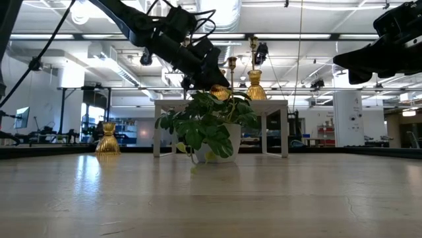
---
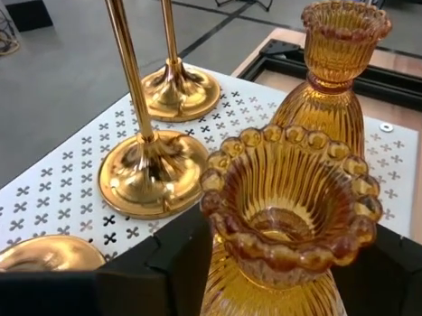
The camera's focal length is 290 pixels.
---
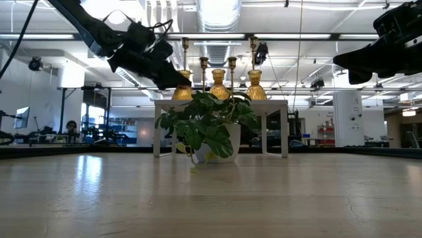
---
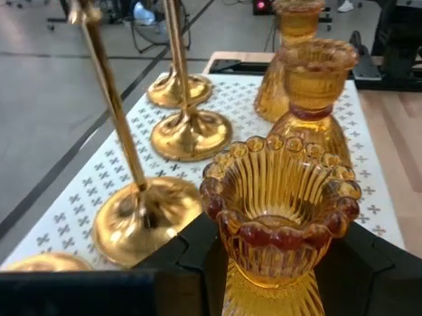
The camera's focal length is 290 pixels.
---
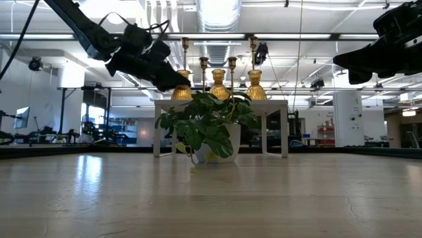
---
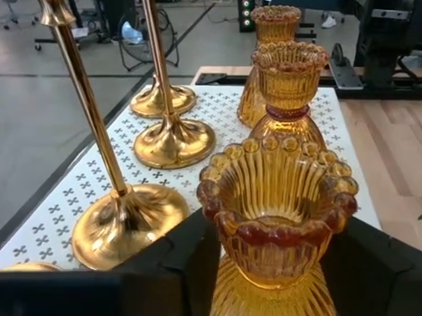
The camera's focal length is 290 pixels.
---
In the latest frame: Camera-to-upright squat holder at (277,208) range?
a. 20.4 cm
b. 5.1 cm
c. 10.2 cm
c

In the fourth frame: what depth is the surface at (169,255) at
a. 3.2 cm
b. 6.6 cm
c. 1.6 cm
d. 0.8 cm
b

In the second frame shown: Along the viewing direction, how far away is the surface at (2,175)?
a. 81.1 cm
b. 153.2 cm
b

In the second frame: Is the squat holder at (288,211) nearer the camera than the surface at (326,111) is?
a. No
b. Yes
b

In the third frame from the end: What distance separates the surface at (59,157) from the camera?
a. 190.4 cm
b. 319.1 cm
a

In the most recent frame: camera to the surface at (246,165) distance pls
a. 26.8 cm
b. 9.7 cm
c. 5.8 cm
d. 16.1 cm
b

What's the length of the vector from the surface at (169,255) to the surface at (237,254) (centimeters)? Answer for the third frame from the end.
1.9 cm

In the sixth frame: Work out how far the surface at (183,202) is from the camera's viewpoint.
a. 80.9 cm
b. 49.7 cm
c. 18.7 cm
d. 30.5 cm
c

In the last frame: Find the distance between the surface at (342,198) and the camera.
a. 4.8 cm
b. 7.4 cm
b

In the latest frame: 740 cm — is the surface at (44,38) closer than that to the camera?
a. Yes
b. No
a

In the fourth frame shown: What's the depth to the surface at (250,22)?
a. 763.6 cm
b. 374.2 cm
b

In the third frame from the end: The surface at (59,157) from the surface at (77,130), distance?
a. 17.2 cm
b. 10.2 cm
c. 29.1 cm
c

